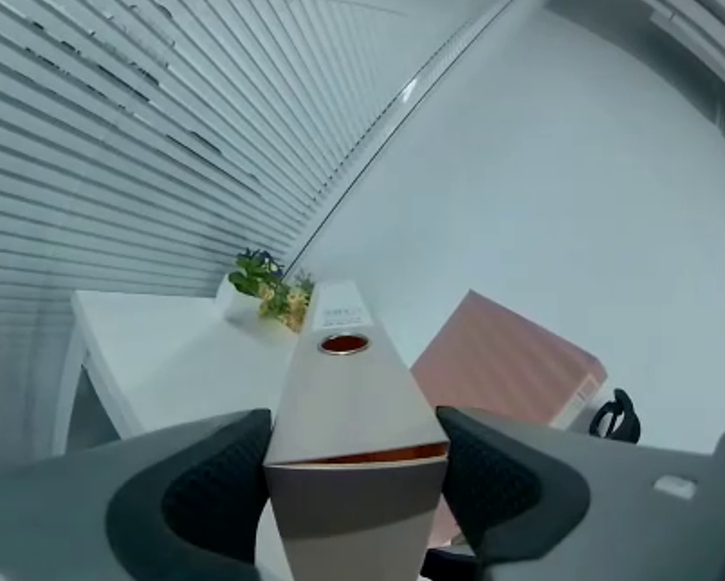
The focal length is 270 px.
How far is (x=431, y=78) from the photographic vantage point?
2.167 ft

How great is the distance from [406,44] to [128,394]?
0.865 meters

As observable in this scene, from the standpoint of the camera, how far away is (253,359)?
0.444 metres

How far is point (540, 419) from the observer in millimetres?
247

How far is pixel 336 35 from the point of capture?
369 mm

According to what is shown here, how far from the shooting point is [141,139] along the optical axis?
253 mm

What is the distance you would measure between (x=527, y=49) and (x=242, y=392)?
1621mm

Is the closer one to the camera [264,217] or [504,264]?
[264,217]

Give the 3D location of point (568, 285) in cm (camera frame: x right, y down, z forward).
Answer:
(71.8, -0.7, 81.6)

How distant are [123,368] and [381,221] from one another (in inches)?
34.42

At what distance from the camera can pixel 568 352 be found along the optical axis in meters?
0.257

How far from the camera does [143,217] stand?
0.320 m

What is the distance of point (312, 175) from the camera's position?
61.7 centimetres

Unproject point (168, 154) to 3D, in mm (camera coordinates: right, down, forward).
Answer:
(-267, -184, 298)

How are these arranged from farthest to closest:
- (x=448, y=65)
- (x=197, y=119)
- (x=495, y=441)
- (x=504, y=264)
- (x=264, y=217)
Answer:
(x=504, y=264)
(x=448, y=65)
(x=264, y=217)
(x=197, y=119)
(x=495, y=441)

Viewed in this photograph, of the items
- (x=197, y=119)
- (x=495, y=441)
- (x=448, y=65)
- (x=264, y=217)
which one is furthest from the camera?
(x=448, y=65)

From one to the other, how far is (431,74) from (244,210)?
2.215 ft

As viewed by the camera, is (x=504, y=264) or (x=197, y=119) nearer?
(x=197, y=119)

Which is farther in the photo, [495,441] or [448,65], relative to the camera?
[448,65]

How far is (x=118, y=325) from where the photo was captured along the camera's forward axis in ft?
0.907

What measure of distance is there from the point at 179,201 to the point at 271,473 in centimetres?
43.1

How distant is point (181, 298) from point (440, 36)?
98.7 centimetres

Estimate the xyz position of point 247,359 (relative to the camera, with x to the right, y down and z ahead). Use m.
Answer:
(-0.191, 0.118, 0.432)
